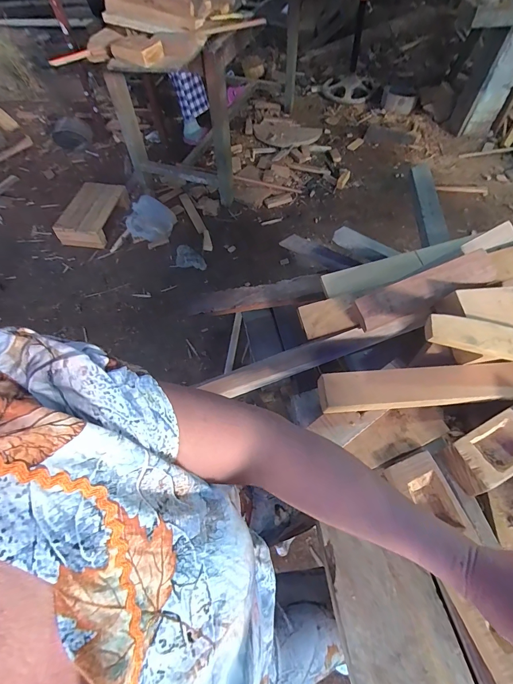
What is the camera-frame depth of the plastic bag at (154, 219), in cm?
169.3
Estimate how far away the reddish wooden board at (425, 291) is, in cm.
52.8
